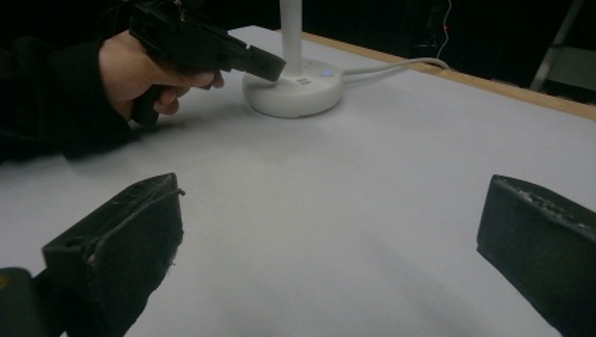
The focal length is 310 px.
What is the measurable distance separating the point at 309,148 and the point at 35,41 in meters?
0.243

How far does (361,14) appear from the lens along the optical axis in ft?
5.704

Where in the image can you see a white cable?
[392, 66]

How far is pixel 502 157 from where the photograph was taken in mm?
272

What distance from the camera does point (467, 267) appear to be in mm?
183

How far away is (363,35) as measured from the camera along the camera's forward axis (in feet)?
5.899

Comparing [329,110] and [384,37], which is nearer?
[329,110]

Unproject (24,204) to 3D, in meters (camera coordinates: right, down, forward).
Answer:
(-0.206, 0.027, 0.229)

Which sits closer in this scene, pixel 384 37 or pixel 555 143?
pixel 555 143

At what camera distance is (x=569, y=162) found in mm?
267

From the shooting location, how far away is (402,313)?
16.1 cm

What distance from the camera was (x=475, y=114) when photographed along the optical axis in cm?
33.7

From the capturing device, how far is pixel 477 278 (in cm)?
17.7

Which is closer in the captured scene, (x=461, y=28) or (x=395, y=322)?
(x=395, y=322)

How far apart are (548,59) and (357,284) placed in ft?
5.718

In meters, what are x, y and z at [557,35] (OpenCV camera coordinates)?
(1.136, -0.580, 1.328)

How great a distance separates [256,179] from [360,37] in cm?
179.4

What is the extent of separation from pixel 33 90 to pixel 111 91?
0.178 feet
